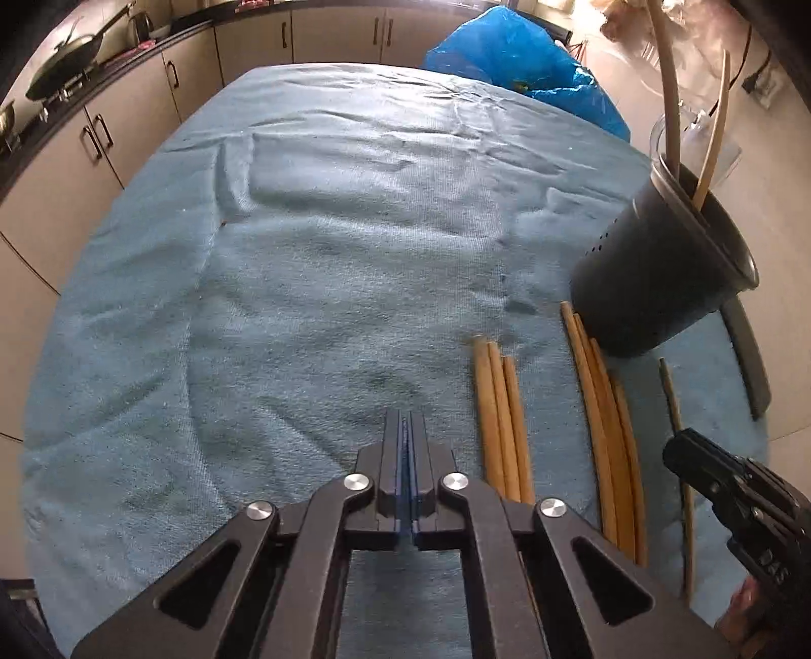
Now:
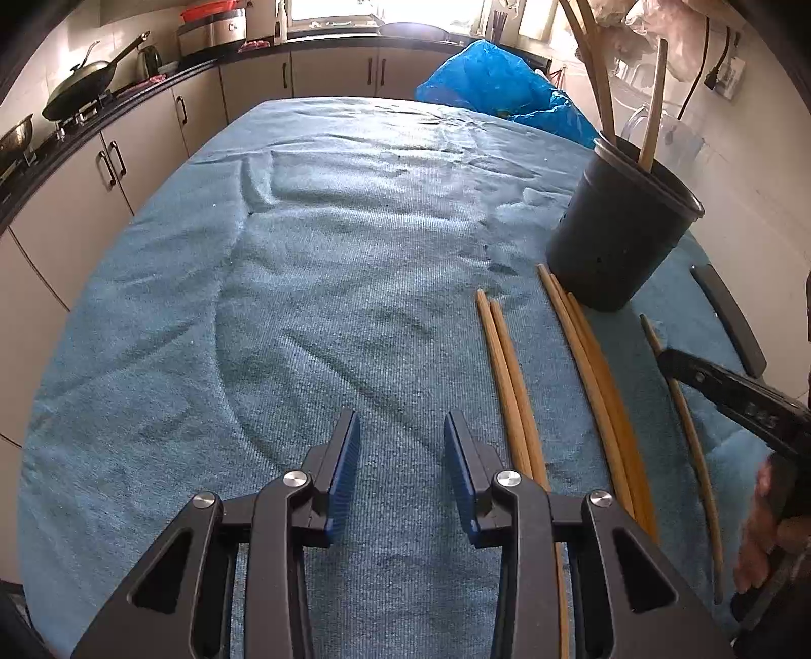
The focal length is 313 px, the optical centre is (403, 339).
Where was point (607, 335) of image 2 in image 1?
[624, 388]
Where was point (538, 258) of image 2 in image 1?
[561, 290]
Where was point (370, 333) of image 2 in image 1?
[362, 403]
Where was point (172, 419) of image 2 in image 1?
[157, 491]
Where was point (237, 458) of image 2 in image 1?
hidden
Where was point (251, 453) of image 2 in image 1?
hidden
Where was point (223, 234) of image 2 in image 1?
[191, 255]
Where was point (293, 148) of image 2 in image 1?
[279, 129]
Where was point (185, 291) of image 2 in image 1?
[152, 334]
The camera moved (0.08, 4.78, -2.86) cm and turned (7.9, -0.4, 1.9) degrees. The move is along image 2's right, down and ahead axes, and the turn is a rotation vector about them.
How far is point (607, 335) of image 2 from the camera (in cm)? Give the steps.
Same point in image 1: (624, 388)
Lens distortion: too large to triangulate
Depth: about 17.3 cm
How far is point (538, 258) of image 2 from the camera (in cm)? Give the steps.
Same point in image 1: (561, 290)
Lens distortion: too large to triangulate
Depth: about 20.2 cm
